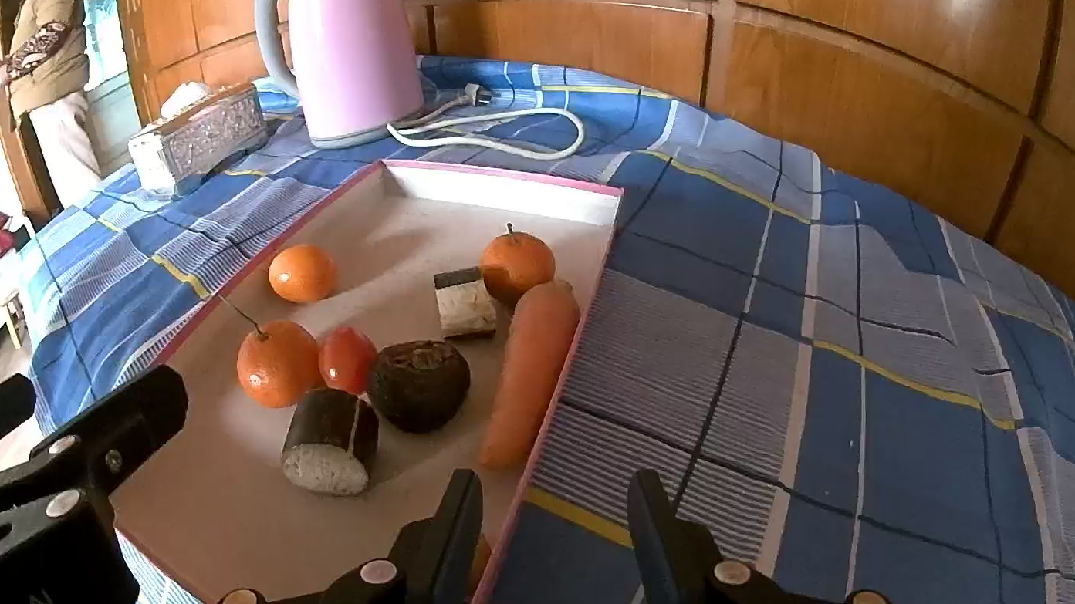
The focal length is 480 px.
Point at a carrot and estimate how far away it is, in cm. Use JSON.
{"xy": [545, 320], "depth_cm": 19.8}
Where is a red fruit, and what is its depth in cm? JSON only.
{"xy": [347, 355], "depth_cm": 18.4}
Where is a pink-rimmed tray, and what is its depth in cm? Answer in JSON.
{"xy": [214, 511], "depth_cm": 15.0}
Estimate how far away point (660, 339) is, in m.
0.24
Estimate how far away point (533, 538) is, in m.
0.16
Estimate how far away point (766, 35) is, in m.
0.38
